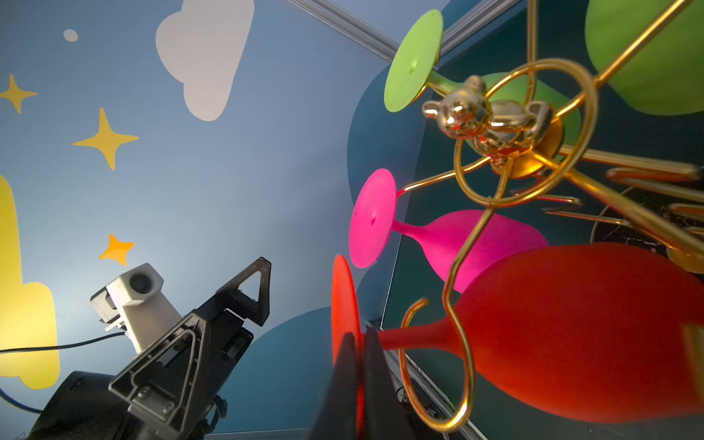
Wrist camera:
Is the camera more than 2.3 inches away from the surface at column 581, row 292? yes
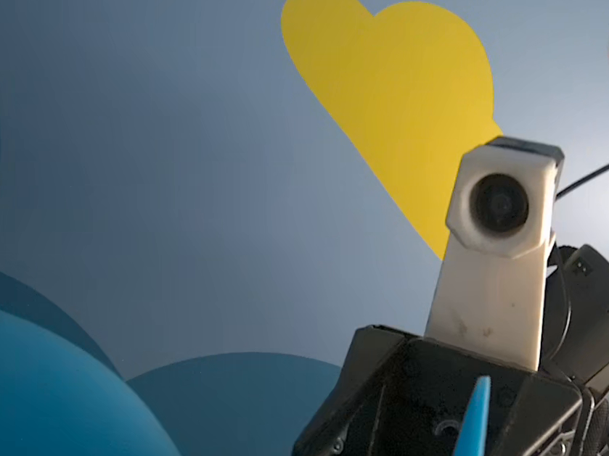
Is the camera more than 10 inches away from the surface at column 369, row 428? no
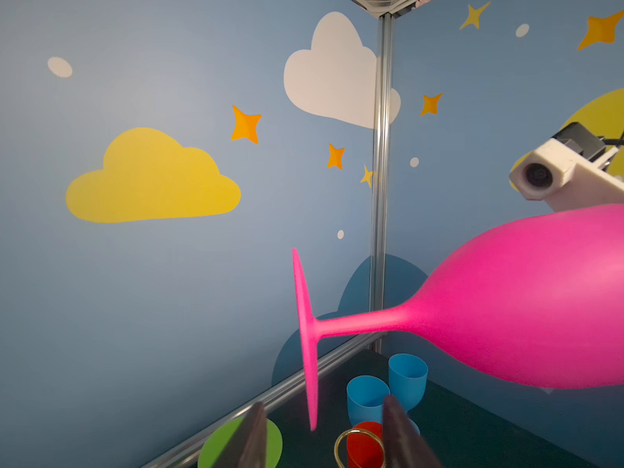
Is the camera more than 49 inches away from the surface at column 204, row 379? no
